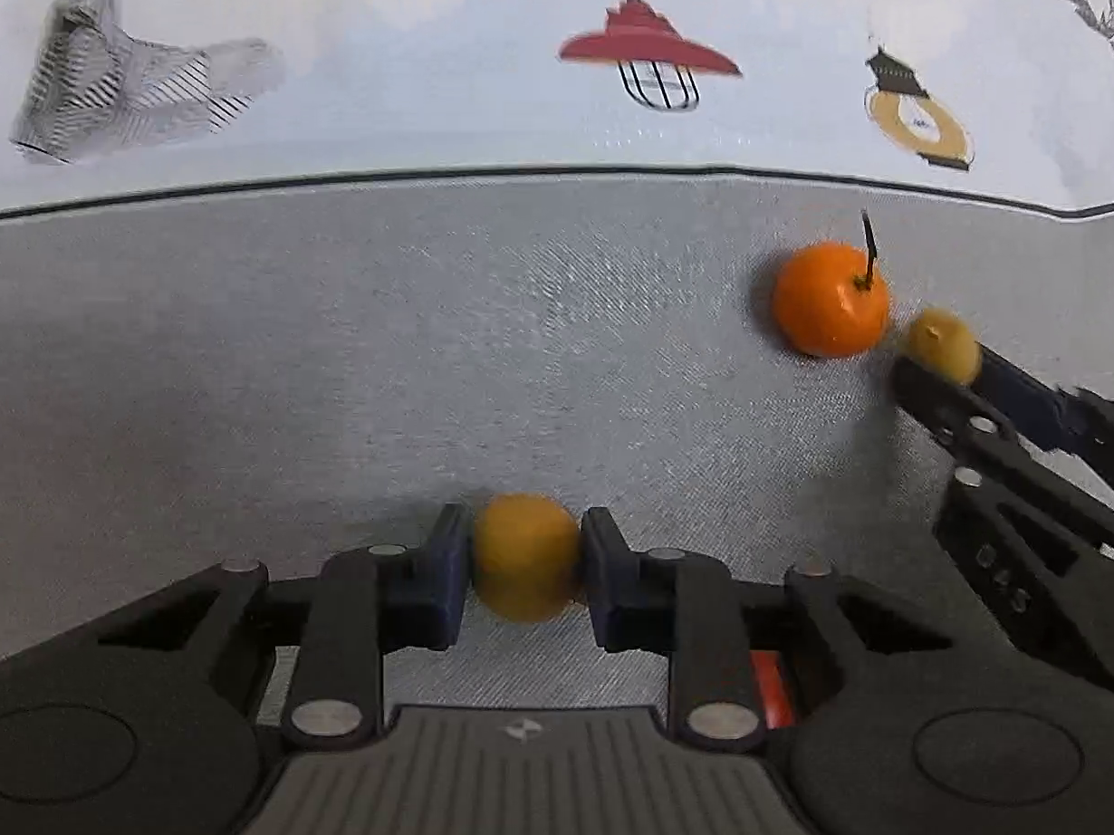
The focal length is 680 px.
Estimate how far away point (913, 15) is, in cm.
30.0
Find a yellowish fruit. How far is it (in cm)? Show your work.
Position in the image: (524, 540)
Endpoints: (526, 494), (526, 622)
Apparent size = 622 - 494 = 128 px
Physical size: about 2.6 cm
Distance = focal length * physical size / apparent size = 680 * 2.6 / 128 = 13.8 cm
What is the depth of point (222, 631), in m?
0.073
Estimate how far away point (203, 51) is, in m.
0.238
